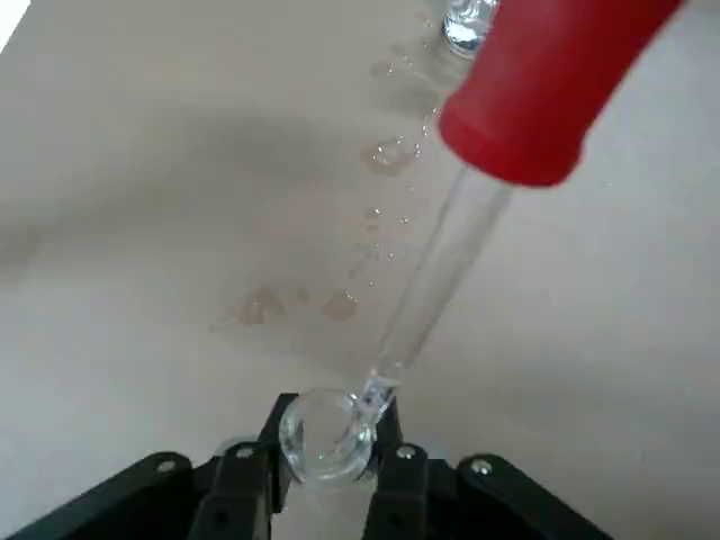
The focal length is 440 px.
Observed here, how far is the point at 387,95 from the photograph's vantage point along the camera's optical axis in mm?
344

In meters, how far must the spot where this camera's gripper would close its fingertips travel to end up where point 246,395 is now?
0.14

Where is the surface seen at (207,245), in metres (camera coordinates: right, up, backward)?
(-0.111, 0.022, -0.315)

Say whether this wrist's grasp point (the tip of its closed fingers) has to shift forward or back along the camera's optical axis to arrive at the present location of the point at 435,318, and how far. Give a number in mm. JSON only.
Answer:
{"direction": "forward", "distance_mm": 123}

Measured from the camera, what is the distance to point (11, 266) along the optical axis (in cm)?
31.8

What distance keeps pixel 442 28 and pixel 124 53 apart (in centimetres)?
27.1

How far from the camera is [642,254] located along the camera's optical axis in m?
0.30

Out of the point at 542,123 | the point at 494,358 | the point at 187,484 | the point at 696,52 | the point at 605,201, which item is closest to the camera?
the point at 542,123

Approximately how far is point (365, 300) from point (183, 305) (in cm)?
12.6

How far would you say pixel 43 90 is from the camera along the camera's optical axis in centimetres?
36.3

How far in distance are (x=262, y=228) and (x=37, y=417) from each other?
193 millimetres

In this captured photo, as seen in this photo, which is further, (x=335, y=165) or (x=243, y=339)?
(x=335, y=165)

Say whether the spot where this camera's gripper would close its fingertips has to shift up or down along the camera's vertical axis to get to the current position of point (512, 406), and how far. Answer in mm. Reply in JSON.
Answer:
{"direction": "down", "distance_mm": 31}

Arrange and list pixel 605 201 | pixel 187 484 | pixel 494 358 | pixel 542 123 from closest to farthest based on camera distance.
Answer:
pixel 542 123
pixel 187 484
pixel 494 358
pixel 605 201

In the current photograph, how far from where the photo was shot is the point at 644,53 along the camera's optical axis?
1.125 ft

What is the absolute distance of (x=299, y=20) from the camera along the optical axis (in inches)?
14.59

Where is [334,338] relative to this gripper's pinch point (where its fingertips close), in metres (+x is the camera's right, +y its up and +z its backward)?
(-0.010, 0.010, -0.134)

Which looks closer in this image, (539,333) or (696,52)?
(539,333)

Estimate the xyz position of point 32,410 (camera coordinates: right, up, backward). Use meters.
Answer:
(-0.218, -0.089, -0.286)

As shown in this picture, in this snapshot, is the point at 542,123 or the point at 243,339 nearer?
the point at 542,123

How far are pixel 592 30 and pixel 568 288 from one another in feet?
0.81

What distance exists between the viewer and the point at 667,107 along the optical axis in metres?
0.33

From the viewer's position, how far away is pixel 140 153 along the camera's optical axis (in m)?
0.34

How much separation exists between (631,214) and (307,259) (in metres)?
0.23

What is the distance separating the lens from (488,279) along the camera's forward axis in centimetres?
29.6

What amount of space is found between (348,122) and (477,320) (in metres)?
0.18

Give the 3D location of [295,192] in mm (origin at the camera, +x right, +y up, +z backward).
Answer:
(-49, 62, -323)
